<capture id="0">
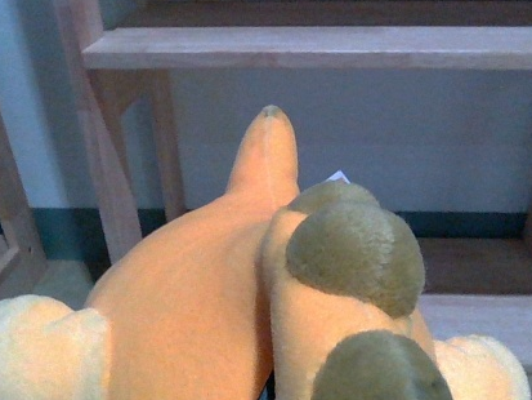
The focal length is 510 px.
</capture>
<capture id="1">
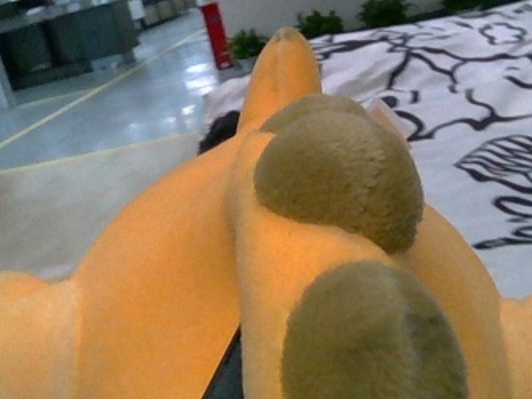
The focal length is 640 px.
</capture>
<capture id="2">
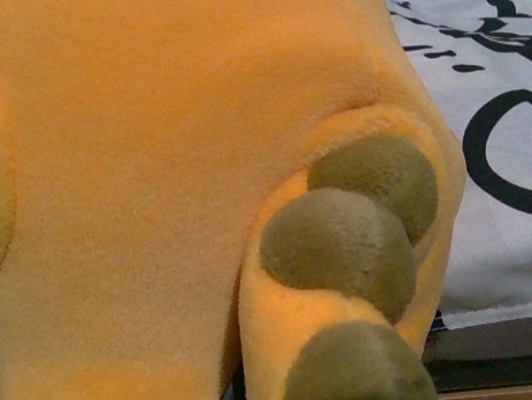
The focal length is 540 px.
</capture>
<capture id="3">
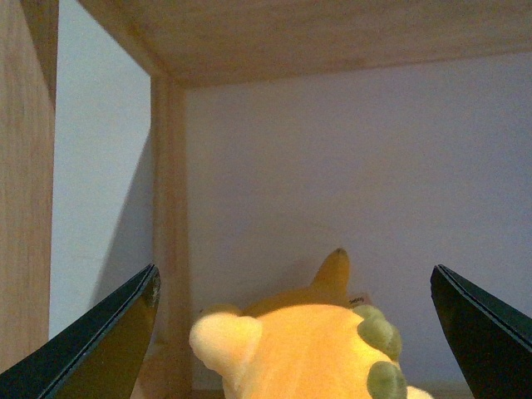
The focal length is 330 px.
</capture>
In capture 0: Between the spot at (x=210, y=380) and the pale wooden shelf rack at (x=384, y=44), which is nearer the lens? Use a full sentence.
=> Checking the pale wooden shelf rack at (x=384, y=44) against the spot at (x=210, y=380), the one with less depth is the spot at (x=210, y=380).
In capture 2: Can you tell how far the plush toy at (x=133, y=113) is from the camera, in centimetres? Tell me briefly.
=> The depth of the plush toy at (x=133, y=113) is 8.5cm.
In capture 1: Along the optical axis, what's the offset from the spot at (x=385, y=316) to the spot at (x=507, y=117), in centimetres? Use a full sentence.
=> Taking the spot at (x=385, y=316) as the reference, the spot at (x=507, y=117) is farther away by 63.4cm.
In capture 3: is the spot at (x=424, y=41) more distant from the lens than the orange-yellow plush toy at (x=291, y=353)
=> Yes
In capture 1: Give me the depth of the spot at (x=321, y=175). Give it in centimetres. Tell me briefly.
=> The spot at (x=321, y=175) lies at roughly 8.0cm from the camera.
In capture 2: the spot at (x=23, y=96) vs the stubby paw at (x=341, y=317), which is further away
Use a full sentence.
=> Of the two, the spot at (x=23, y=96) and the stubby paw at (x=341, y=317), the farther is the spot at (x=23, y=96).
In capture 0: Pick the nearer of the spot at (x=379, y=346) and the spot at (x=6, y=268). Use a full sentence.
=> Of the spot at (x=379, y=346) and the spot at (x=6, y=268), nearest the camera position is the spot at (x=379, y=346).
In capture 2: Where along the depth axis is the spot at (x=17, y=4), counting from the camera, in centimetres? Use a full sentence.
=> Along the camera's viewing axis, the spot at (x=17, y=4) is 8.7cm out.
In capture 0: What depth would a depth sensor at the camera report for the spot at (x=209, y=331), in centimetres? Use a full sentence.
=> From the look of it, the spot at (x=209, y=331) is 10.8cm from the camera.
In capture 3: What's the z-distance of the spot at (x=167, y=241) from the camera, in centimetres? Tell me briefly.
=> The camera is separated from the spot at (x=167, y=241) by 35.6cm.
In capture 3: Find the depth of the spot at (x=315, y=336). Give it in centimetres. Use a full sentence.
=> Seen from the camera, the spot at (x=315, y=336) lies at a depth of 20.8cm.
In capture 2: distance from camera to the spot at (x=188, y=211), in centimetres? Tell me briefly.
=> Measured from the camera, the spot at (x=188, y=211) is 8.5cm away.
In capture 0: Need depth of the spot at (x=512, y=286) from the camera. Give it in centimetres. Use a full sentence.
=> Relative to the camera, the spot at (x=512, y=286) sits at a depth of 82.3cm.
